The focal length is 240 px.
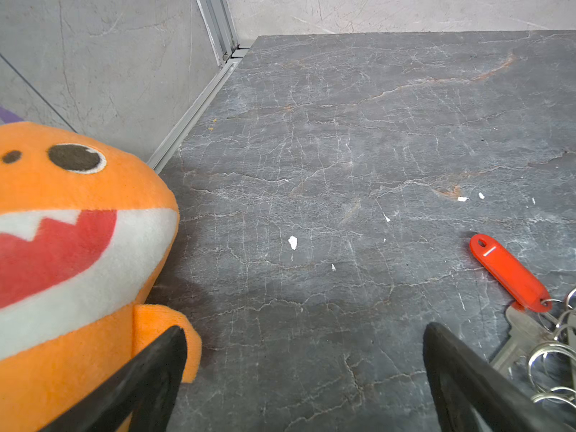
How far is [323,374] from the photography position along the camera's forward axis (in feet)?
0.436

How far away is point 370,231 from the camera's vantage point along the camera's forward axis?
17.2 cm

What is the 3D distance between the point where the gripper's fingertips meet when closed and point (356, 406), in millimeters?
58

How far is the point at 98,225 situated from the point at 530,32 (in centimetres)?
47.8

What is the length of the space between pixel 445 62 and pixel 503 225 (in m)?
0.211

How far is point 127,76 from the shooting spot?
0.948 ft

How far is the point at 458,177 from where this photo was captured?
0.182 metres

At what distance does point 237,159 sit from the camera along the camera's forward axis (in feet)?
0.775

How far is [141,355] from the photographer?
0.079 metres

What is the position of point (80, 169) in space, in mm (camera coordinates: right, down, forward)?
(-103, -22, 127)

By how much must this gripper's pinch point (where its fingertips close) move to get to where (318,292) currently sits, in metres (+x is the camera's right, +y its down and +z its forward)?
(0.014, -0.001, 0.059)

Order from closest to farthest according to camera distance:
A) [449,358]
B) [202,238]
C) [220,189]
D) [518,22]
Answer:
[449,358]
[202,238]
[220,189]
[518,22]

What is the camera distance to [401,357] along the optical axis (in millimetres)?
130

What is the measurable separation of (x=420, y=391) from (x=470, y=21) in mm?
423

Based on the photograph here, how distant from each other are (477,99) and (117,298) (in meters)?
0.326

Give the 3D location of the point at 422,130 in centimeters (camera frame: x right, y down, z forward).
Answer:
(12.7, -7.6, 21.6)

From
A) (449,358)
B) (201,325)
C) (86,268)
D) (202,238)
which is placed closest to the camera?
(449,358)

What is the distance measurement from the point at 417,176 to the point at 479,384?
154 millimetres

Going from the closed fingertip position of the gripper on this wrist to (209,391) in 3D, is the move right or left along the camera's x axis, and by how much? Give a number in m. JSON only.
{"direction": "left", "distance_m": 0.048}

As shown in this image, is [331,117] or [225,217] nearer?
[225,217]

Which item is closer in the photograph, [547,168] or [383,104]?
[547,168]

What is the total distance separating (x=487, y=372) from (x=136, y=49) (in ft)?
1.318

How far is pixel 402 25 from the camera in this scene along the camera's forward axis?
0.332 metres

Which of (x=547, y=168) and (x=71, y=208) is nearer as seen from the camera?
(x=71, y=208)

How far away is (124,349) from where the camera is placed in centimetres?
12.5

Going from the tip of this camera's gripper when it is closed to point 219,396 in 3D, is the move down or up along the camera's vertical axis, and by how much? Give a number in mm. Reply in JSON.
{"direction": "down", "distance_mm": 44}

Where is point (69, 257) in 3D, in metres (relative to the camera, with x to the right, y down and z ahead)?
(-0.094, 0.017, 0.113)
